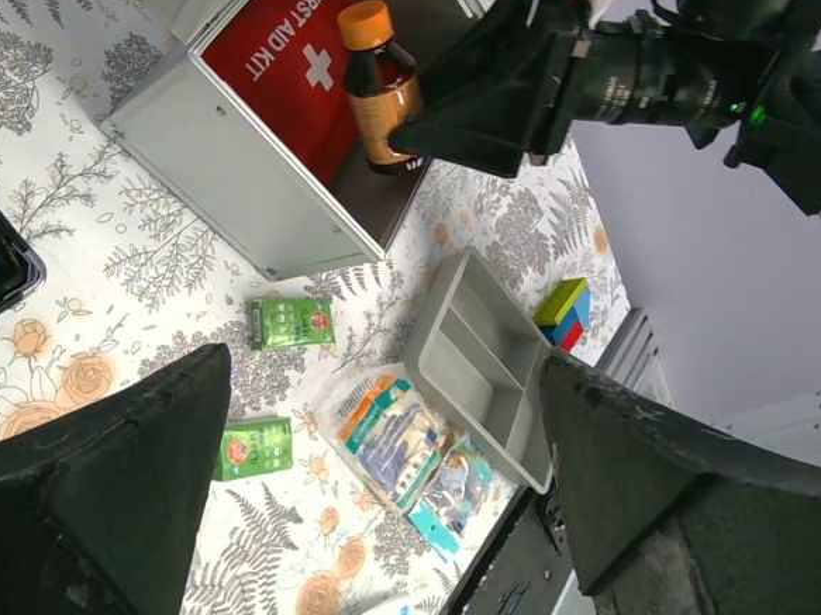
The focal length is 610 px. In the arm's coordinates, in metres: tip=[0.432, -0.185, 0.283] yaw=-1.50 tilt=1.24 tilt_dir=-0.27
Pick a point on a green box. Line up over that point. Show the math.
Green box: at (259, 439)
Going straight down, the gripper lands at: (47, 394)
Gap right in the picture ≈ 0.131 m
Gap up in the picture ≈ -0.024 m
Picture right, in the arm's axes = (cos(yaw), sin(yaw)) = (cos(-1.50), sin(-1.50)) = (0.071, -0.997)
Picture up, in the arm's axes = (-sin(yaw), cos(yaw)) = (0.997, 0.071)
Move = gap right × picture right + gap up × picture up = 0.131 × (0.071, -0.997) + (-0.024) × (0.997, 0.071) = (-0.015, -0.132) m
Target = tip + move = (0.432, -0.185) + (-0.015, -0.132) = (0.417, -0.317) m
Distance to move = √((-0.015)² + (-0.132)²) = 0.133 m
Lined up already (within 0.02 m)? 0.133 ≥ 0.02, so no
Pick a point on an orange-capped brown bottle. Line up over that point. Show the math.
Orange-capped brown bottle: at (379, 72)
Going straight down, the gripper lands at: (47, 394)
Gap right in the picture ≈ 0.109 m
Gap up in the picture ≈ 0.182 m
Picture right, in the arm's axes = (cos(yaw), sin(yaw)) = (cos(-1.50), sin(-1.50)) = (0.071, -0.997)
Picture up, in the arm's axes = (-sin(yaw), cos(yaw)) = (0.997, 0.071)
Move = gap right × picture right + gap up × picture up = 0.109 × (0.071, -0.997) + 0.182 × (0.997, 0.071) = (0.189, -0.096) m
Target = tip + move = (0.432, -0.185) + (0.189, -0.096) = (0.621, -0.281) m
Distance to move = √(0.189² + (-0.096)²) = 0.212 m
Lined up already (within 0.02 m)? 0.212 ≥ 0.02, so no
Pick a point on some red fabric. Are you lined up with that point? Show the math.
Red fabric: at (275, 45)
Going straight down, the gripper lands at: (47, 394)
Gap right in the picture ≈ 0.106 m
Gap up in the picture ≈ 0.249 m
Picture right, in the arm's axes = (cos(yaw), sin(yaw)) = (cos(-1.50), sin(-1.50)) = (0.071, -0.997)
Picture up, in the arm's axes = (-sin(yaw), cos(yaw)) = (0.997, 0.071)
Move = gap right × picture right + gap up × picture up = 0.106 × (0.071, -0.997) + 0.249 × (0.997, 0.071) = (0.256, -0.088) m
Target = tip + move = (0.432, -0.185) + (0.256, -0.088) = (0.688, -0.273) m
Distance to move = √(0.256² + (-0.088)²) = 0.271 m
Lined up (within 0.02 m)? 0.271 ≥ 0.02, so no
